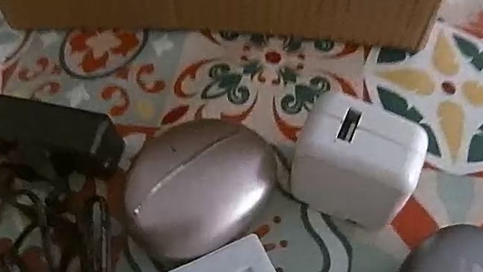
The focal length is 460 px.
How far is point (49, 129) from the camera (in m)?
0.180
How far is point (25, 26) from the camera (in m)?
0.234
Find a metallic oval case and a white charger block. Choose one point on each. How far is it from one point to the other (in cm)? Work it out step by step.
Metallic oval case: at (202, 181), depth ≈ 16.4 cm
White charger block: at (360, 157), depth ≈ 14.8 cm
Gap across the image ≈ 5.3 cm
Depth gap = 16.4 - 14.8 = 1.6 cm
Straight-line distance = √(gap across the image² + depth gap²) = √(5.3² + 1.6²) = 5.5 cm
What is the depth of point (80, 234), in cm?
17.3
